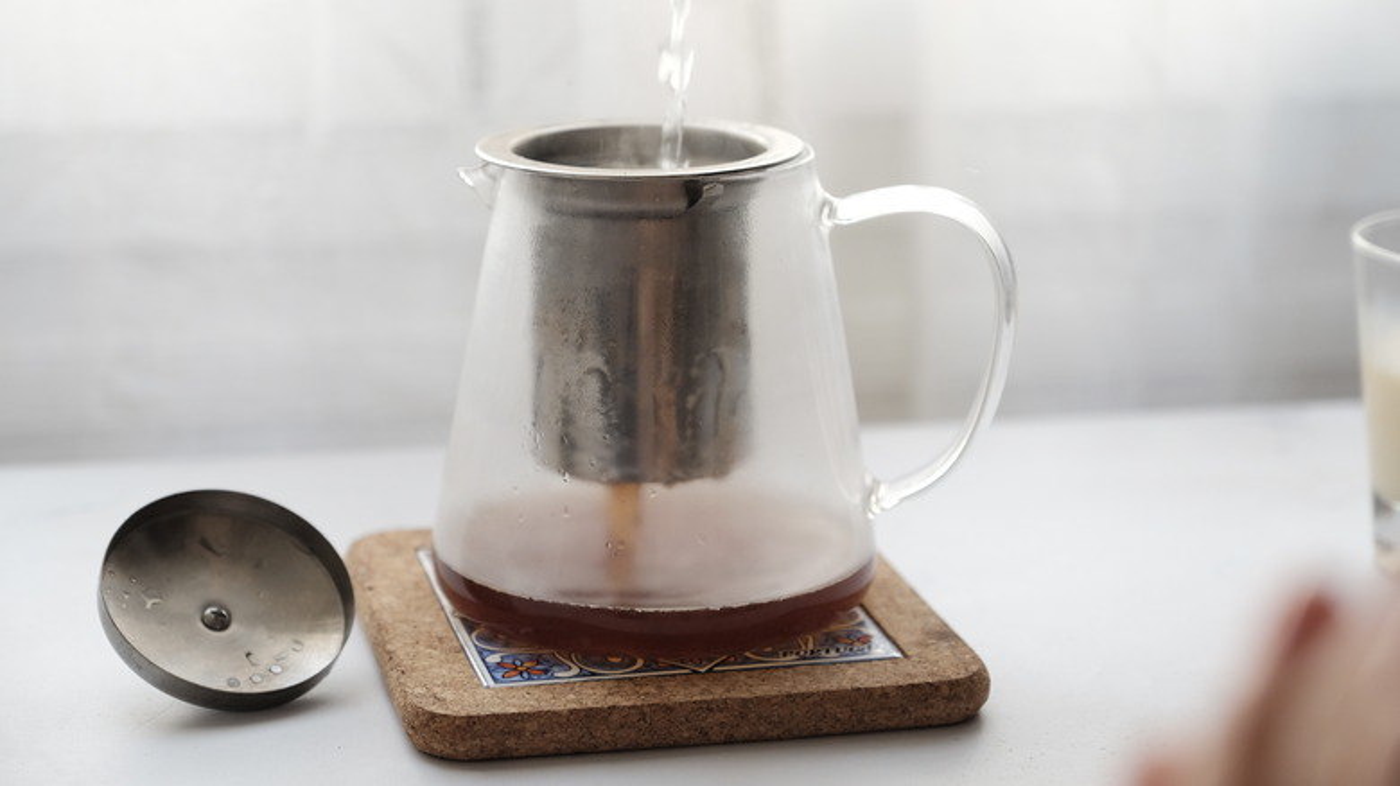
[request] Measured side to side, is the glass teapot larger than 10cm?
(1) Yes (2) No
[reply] 1
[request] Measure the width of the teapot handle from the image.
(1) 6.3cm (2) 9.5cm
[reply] 1
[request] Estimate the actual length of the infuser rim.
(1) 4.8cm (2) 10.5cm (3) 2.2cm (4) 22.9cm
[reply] 2
